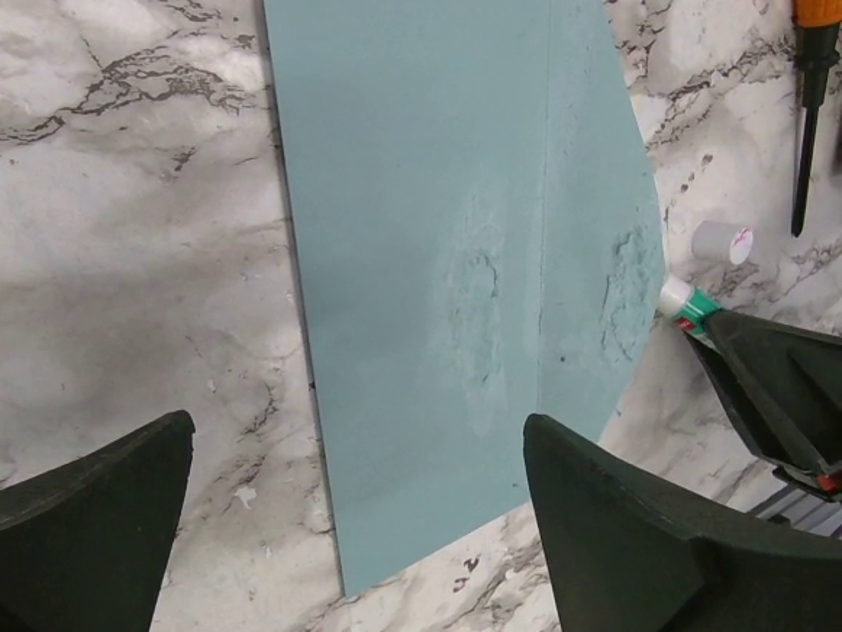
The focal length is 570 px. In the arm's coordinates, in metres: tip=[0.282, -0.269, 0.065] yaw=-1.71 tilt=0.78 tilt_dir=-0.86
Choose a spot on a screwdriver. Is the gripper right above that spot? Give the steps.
Screwdriver: at (810, 64)
Going straight down, the gripper lands at: (278, 370)
Offset right in the picture ~ 0.292 m
Offset up in the picture ~ 0.116 m
Picture right, in the arm's axes = (cos(yaw), sin(yaw)) = (cos(-1.71), sin(-1.71)) = (-0.139, -0.990)
Picture up, in the arm's axes = (-sin(yaw), cos(yaw)) = (0.990, -0.139)
Move = offset right * picture right + offset up * picture up = 0.292 * (-0.139, -0.990) + 0.116 * (0.990, -0.139) = (0.074, -0.305) m
New position = tip + move = (0.282, -0.269) + (0.074, -0.305) = (0.356, -0.574) m
Distance to move = sqrt(0.074**2 + (-0.305)**2) = 0.314 m
Lined up (within 0.02 m)? 0.314 >= 0.02, so no
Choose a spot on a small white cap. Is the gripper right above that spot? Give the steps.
Small white cap: at (723, 242)
Going straight down, the gripper lands at: (278, 370)
Offset right in the picture ~ 0.232 m
Offset up in the picture ~ 0.029 m
Picture right, in the arm's axes = (cos(yaw), sin(yaw)) = (cos(-1.71), sin(-1.71)) = (-0.139, -0.990)
Picture up, in the arm's axes = (-sin(yaw), cos(yaw)) = (0.990, -0.139)
Move = offset right * picture right + offset up * picture up = 0.232 * (-0.139, -0.990) + 0.029 * (0.990, -0.139) = (-0.004, -0.234) m
New position = tip + move = (0.282, -0.269) + (-0.004, -0.234) = (0.278, -0.503) m
Distance to move = sqrt((-0.004)**2 + (-0.234)**2) = 0.234 m
Lined up (within 0.02 m)? 0.234 >= 0.02, so no
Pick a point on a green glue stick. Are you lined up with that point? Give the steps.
Green glue stick: at (686, 305)
Going straight down, the gripper lands at: (278, 370)
Offset right in the picture ~ 0.202 m
Offset up in the picture ~ 0.002 m
Picture right, in the arm's axes = (cos(yaw), sin(yaw)) = (cos(-1.71), sin(-1.71)) = (-0.139, -0.990)
Picture up, in the arm's axes = (-sin(yaw), cos(yaw)) = (0.990, -0.139)
Move = offset right * picture right + offset up * picture up = 0.202 * (-0.139, -0.990) + 0.002 * (0.990, -0.139) = (-0.026, -0.200) m
New position = tip + move = (0.282, -0.269) + (-0.026, -0.200) = (0.256, -0.469) m
Distance to move = sqrt((-0.026)**2 + (-0.200)**2) = 0.202 m
Lined up (within 0.02 m)? 0.202 >= 0.02, so no
